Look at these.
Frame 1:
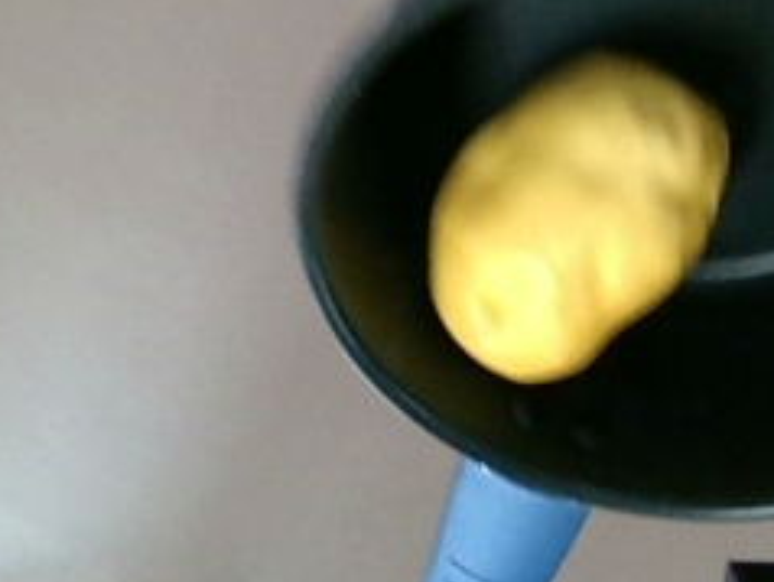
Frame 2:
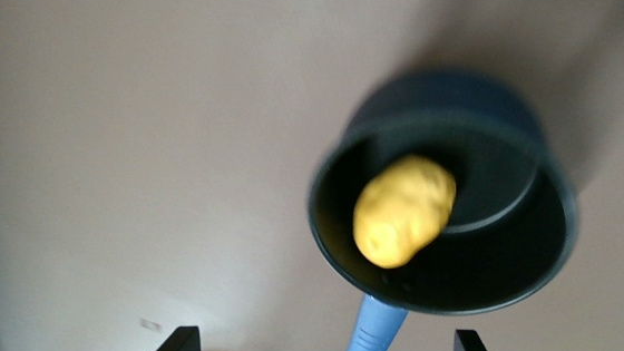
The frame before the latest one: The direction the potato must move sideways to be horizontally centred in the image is left.
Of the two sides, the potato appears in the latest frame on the right.
